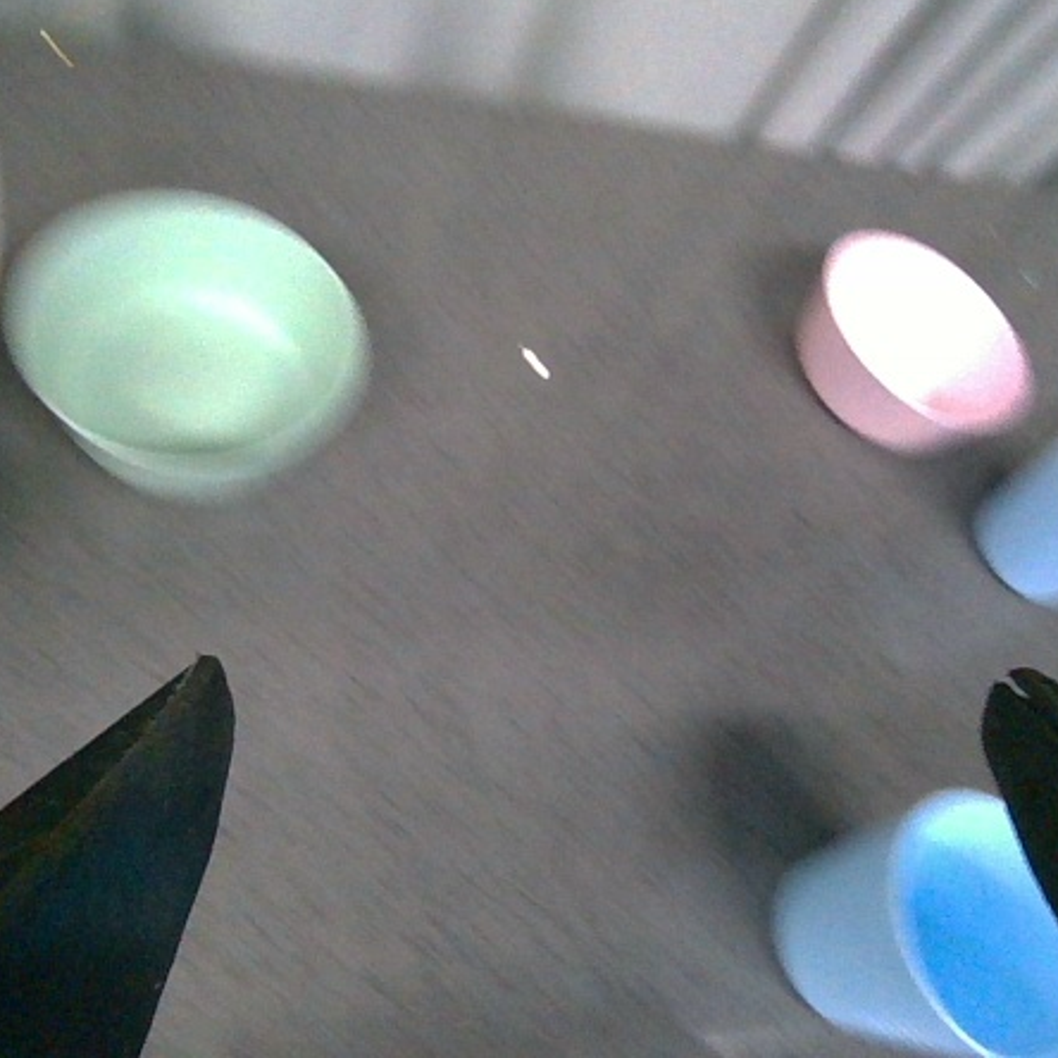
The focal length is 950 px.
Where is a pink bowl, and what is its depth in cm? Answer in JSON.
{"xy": [911, 353], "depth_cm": 53.2}
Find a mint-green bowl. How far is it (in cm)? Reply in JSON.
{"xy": [179, 330], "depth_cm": 38.5}
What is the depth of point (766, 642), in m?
0.411
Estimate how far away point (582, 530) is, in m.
0.411
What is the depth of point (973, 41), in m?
0.547
